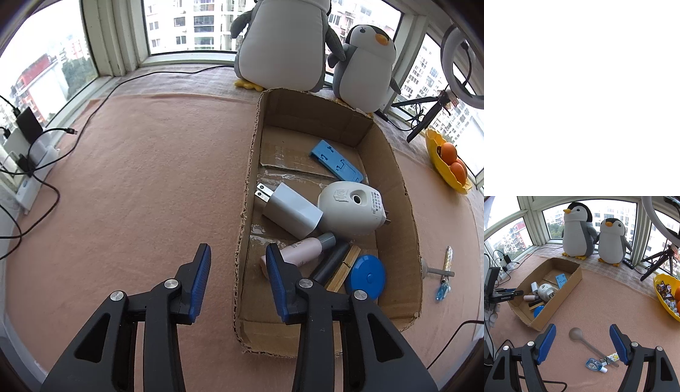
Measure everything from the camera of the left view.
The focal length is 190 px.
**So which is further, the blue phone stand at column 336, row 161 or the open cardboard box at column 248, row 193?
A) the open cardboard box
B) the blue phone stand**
B

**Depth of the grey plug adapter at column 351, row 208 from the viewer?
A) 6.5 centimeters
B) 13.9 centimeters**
B

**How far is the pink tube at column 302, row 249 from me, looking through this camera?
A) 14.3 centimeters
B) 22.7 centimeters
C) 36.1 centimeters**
A

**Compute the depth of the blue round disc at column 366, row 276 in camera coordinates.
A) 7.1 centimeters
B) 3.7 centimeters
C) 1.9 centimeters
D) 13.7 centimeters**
D

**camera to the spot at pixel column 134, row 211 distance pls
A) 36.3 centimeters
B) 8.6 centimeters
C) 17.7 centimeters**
C

